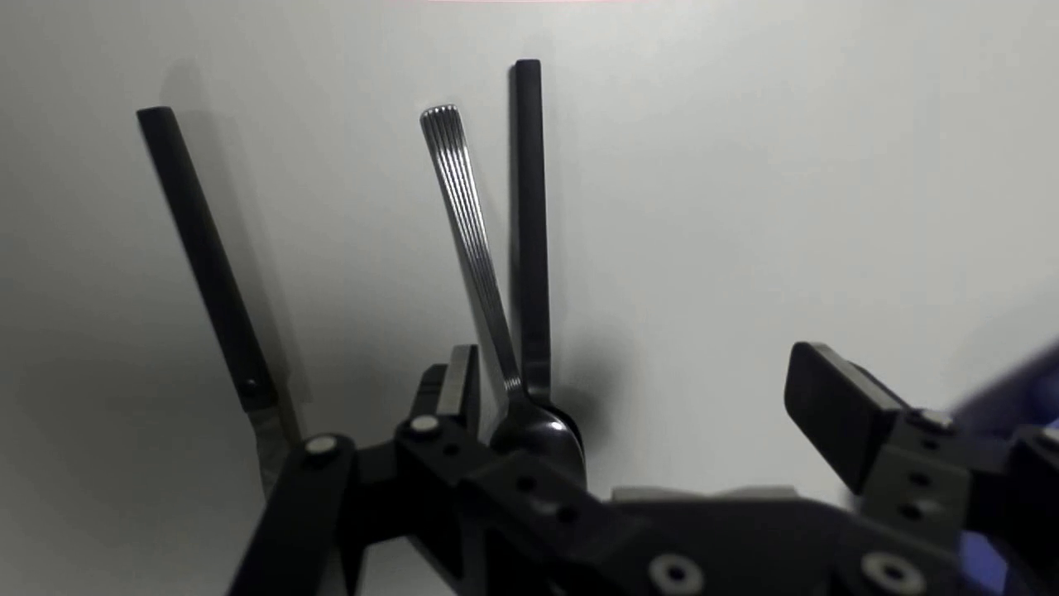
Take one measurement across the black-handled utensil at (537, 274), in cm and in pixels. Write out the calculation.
Real span: about 13.7 cm
Edges: (514, 66), (553, 412)
Apparent span = sqrt((553 - 514)^2 + (412 - 66)^2) = 348 px
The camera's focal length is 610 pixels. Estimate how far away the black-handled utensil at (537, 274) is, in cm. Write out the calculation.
Depth = focal length * real span / apparent span = 610 * 13.7 / 348 = 24.0 cm
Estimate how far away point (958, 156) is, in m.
0.254
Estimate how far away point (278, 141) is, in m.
0.216
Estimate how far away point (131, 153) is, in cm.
21.1
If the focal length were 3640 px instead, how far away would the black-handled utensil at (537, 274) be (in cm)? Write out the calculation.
Depth = focal length * real span / apparent span = 3640 * 13.7 / 348 = 143.3 cm
